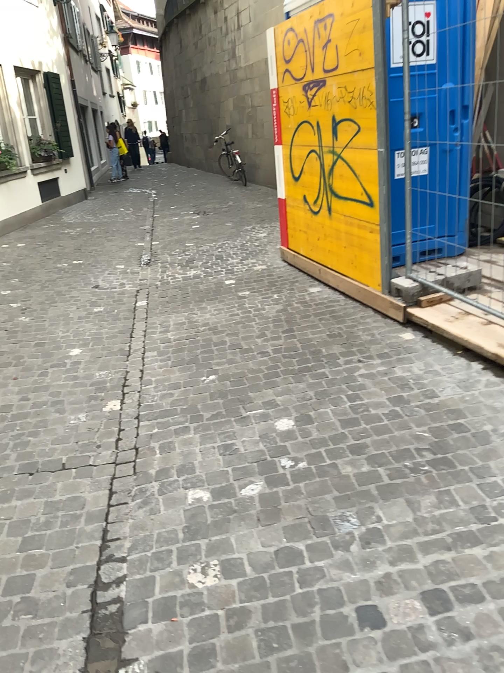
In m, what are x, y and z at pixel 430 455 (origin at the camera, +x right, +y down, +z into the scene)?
(0.78, 0.55, 2.44)

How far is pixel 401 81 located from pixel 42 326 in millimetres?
3379

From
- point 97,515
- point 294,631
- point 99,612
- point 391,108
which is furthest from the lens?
point 391,108

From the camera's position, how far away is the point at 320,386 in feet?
10.3

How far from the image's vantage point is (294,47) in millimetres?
4746

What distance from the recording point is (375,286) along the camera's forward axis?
4129 millimetres

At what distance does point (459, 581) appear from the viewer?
179 cm

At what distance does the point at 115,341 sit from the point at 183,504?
6.61ft

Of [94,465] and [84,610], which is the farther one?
[94,465]

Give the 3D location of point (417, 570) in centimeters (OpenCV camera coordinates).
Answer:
(55, 80, 185)

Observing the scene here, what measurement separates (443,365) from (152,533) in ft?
6.28

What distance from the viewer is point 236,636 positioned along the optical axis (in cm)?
170

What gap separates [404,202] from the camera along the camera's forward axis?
15.2 feet

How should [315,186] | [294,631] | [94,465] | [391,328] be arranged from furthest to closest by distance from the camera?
[315,186] → [391,328] → [94,465] → [294,631]

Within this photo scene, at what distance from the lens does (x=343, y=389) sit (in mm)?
3076

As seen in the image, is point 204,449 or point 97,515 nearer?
point 97,515

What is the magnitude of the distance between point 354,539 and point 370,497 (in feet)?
0.81

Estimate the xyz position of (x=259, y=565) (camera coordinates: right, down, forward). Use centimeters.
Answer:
(3, 83, 196)

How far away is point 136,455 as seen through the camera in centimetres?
270

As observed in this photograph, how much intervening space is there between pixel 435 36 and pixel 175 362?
3.16 m

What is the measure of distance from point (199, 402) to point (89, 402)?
0.66 metres

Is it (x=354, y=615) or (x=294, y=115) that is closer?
(x=354, y=615)

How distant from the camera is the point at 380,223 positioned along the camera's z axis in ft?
12.9
